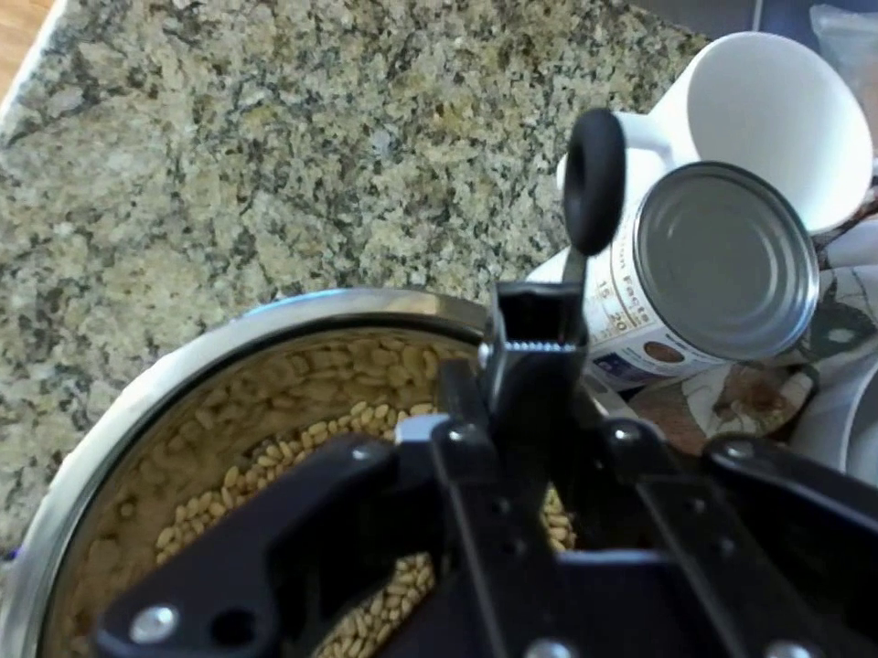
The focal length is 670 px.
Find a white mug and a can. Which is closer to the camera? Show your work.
White mug: pixel (759, 111), depth ≈ 30.2 cm
Can: pixel (701, 277), depth ≈ 24.0 cm
Compare the depths: 24.0 < 30.2
Closer to the camera: can
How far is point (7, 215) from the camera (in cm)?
29.7
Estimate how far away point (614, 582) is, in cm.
9.1
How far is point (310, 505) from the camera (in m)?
0.104
